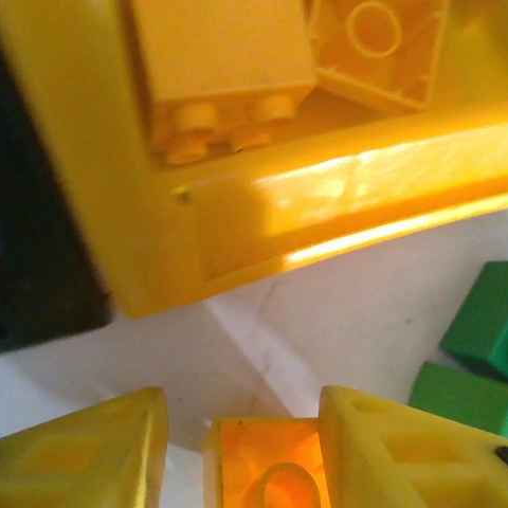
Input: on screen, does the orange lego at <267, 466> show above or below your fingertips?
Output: below
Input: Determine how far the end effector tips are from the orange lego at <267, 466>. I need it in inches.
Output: 0.5in
